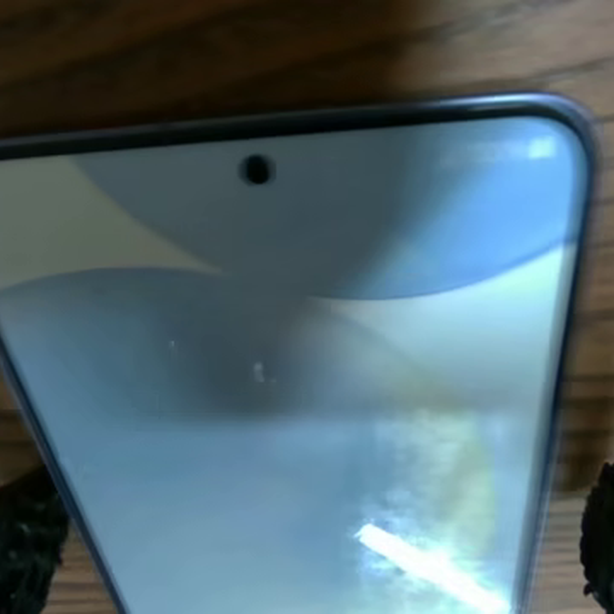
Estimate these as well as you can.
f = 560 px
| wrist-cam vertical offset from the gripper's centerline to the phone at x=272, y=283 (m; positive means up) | 0.04 |
